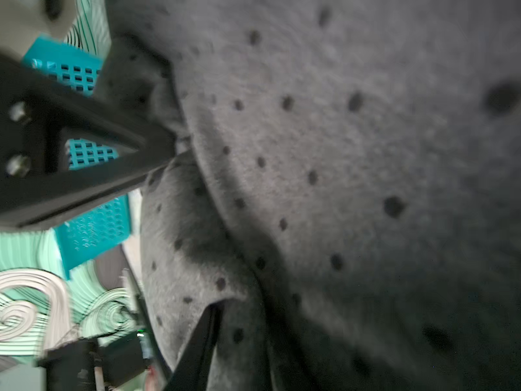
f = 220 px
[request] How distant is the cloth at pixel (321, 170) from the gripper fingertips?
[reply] approximately 7.1 cm
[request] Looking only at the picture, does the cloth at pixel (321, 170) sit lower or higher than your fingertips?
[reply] higher
